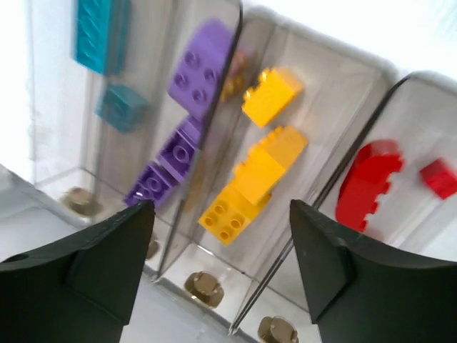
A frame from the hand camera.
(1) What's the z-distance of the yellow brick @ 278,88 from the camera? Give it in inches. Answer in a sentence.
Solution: By my estimate, the yellow brick @ 278,88 is 6.6 inches from the camera.
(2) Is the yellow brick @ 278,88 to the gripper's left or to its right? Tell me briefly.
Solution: The yellow brick @ 278,88 is positioned to the gripper's right.
